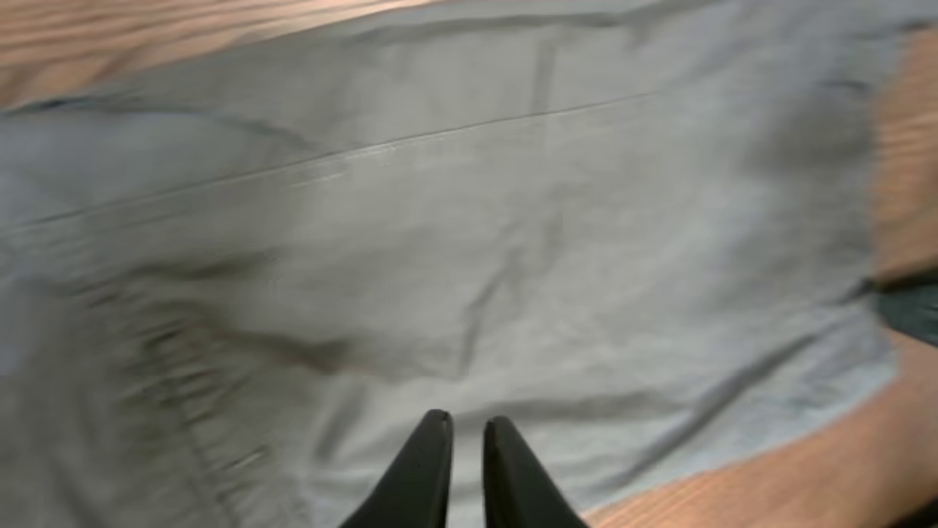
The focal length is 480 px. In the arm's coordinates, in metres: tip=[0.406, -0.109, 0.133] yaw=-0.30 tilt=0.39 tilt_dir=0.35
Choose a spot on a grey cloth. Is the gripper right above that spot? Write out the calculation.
Grey cloth: pixel (484, 210)
Spot straight below the gripper: (376, 269)
Error right in the image ~ 0.054 m
Error up in the image ~ 0.027 m
Image right, in the arm's axes = (cos(yaw), sin(yaw)) = (cos(-0.30), sin(-0.30)) = (0.955, -0.296)
Image up, in the arm's axes = (-sin(yaw), cos(yaw)) = (0.296, 0.955)
Move = error right * image right + error up * image up = 0.054 * (0.955, -0.296) + 0.027 * (0.296, 0.955) = (0.060, 0.010) m
Goal = tip + move = (0.406, -0.109) + (0.060, 0.010) = (0.466, -0.099) m
Distance to move = sqrt(0.060**2 + 0.010**2) = 0.061 m
Lined up (within 0.02 m)? 0.061 >= 0.02, so no
